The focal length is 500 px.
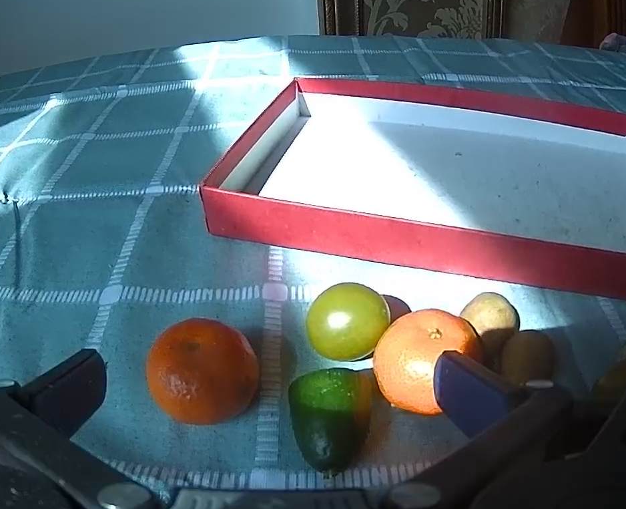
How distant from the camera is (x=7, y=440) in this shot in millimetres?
69

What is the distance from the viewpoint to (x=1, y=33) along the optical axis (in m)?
0.71

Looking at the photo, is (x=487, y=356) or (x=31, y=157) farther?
(x=31, y=157)

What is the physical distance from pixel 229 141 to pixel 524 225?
0.783 ft

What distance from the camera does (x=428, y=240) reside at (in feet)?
0.82

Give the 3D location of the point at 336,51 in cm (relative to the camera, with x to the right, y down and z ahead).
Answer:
(3.2, -25.1, 58.3)

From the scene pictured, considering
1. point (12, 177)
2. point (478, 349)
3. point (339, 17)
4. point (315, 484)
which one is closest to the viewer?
point (315, 484)

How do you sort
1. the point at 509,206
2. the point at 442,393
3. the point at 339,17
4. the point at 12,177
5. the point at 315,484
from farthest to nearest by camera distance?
the point at 339,17
the point at 12,177
the point at 509,206
the point at 315,484
the point at 442,393

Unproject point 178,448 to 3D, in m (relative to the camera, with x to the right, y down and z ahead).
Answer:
(-0.053, 0.080, 0.187)

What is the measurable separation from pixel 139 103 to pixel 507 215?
37.3 cm

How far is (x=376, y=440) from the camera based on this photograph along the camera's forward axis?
0.19 meters

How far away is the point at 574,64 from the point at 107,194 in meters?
0.59

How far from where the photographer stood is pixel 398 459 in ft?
0.59

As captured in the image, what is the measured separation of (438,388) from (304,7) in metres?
0.86

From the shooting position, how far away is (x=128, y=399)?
0.20 meters

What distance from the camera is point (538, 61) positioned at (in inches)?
21.93

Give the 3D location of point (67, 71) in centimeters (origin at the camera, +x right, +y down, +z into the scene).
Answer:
(-33.7, -25.4, 59.7)

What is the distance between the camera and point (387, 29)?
86.8 centimetres

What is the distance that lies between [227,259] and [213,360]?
0.342 ft

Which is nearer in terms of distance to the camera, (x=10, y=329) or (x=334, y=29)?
(x=10, y=329)

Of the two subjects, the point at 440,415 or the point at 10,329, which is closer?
the point at 440,415

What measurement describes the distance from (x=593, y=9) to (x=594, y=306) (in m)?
1.01

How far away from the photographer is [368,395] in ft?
0.60
